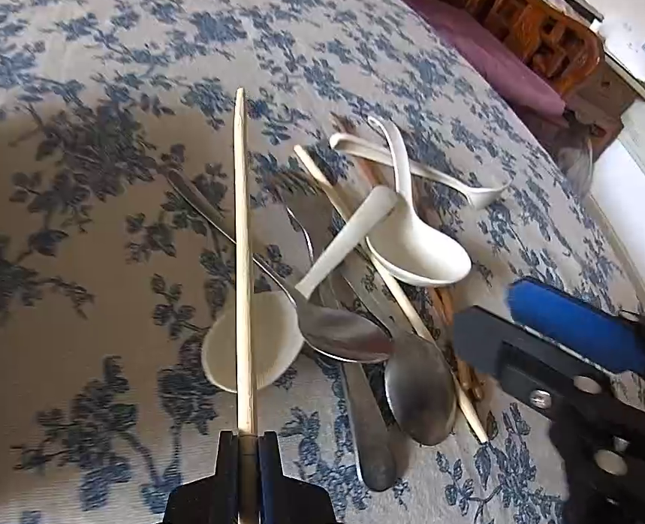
1. How far away does the spot at pixel (143, 293) sit from the point where this was shot?
It's 181 mm away.
2. Judging from the image, how far is the spot at pixel (559, 260) from the spot at pixel (165, 117)?
I get 307 mm.
3. Q: distance between the spot at pixel (507, 243) and the spot at pixel (153, 522)?
288 mm
